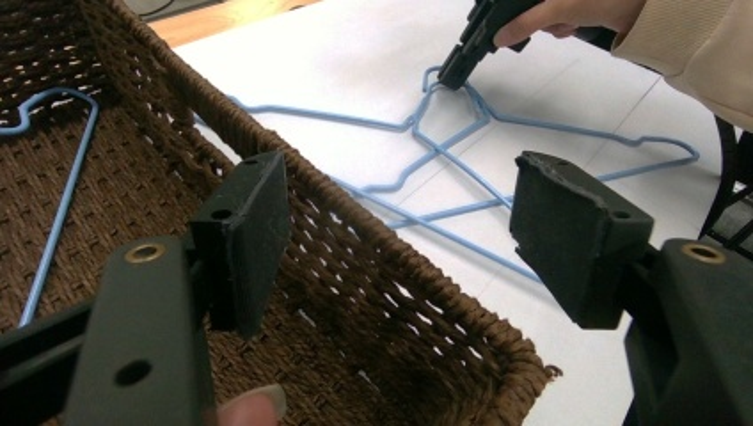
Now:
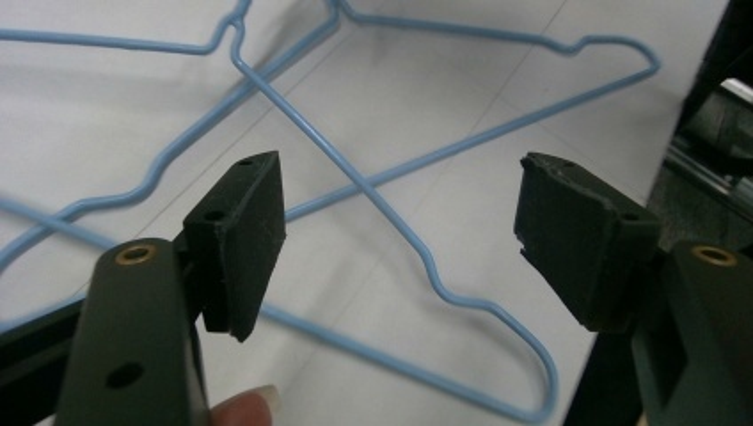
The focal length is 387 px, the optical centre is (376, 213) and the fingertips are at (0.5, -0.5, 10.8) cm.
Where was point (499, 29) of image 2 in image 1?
[585, 128]
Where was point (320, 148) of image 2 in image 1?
[480, 179]
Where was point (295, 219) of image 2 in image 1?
[466, 212]
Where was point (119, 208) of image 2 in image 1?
[388, 191]
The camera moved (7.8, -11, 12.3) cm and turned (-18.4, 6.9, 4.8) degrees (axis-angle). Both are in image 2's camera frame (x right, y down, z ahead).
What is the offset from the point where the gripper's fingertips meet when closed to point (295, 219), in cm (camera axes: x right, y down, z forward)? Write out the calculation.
Match in image 1: (466, 212)
Lens distortion: small
With the camera's turn undone = (466, 212) rotated by (18.4, -6.9, -4.8) degrees = (416, 78)
Disparity in y = 78 - 219 = -141 px
Pixels from centre = 78 - 213 = -135 px
Depth = (focal length × move down - pixels from centre × move ahead) / disparity = (387 × (-11) - (-135) × 12.3) / (-141) = (-4257 - (-1660.5)) / (-141) = -2596.5 / (-141) = 18.4 cm
Right of the camera = (x - centre x) × depth / focal length = (295 - 376) × 18.4 / 387 = -3.9 cm
Down from the camera = (y - centre y) × depth / focal length = (219 - 213) × 18.4 / 387 = 0.3 cm
From the fingertips = (right, down, depth) - fingertips = (-3.9, 0.3, 18.4) - (0.5, -0.5, 10.8) = (-4.4, 0.8, 7.6) cm
If I closed now, would that point be between the fingertips? no
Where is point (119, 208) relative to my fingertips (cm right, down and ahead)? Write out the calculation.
Match in image 1: (388, 191)
Lens distortion: small
With the camera's turn undone = (388, 191) rotated by (18.4, -6.9, -4.8) degrees = (333, 60)
Disparity in x = 333 - 119 = 214 px
Pixels from centre = 333 - 376 = -43 px
Depth = (focal length × move right - pixels from centre × move ahead) / disparity = (387 × 7.8 - (-43) × 12.3) / 214 = (3018.6 - (-528.9)) / 214 = 3547.5 / 214 = 16.6 cm
Right of the camera = (x - centre x) × depth / focal length = (119 - 376) × 16.6 / 387 = -11.0 cm
Down from the camera = (y - centre y) × depth / focal length = (208 - 213) × 16.6 / 387 = -0.2 cm
From the fingertips = (right, down, depth) - fingertips = (-11.0, -0.2, 16.6) - (0.5, -0.5, 10.8) = (-11.5, 0.3, 5.8) cm
If I closed now, would that point be between the fingertips? no
